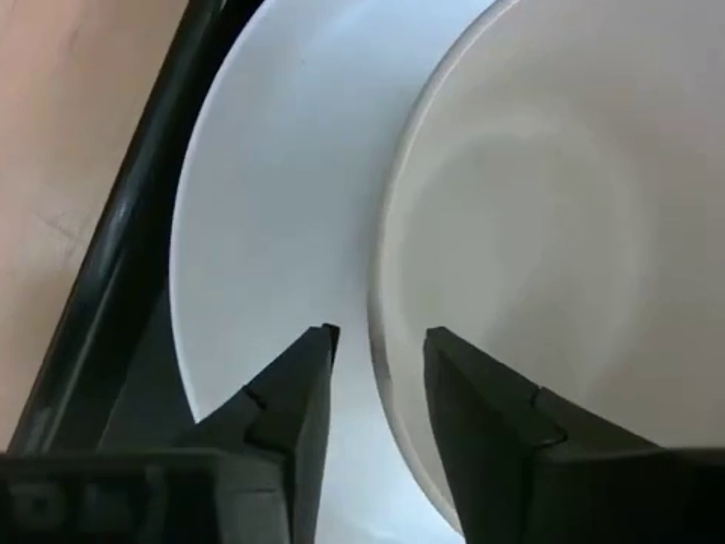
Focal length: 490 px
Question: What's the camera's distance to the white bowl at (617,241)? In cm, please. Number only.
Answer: 18.7

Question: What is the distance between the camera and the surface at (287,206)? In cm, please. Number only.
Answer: 15.7

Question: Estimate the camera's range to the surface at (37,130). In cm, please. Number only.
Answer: 14.1

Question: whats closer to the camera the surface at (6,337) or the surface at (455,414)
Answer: surface at (455,414)

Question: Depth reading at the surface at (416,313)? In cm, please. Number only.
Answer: 16.8

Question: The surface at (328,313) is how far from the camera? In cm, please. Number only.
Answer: 16.9

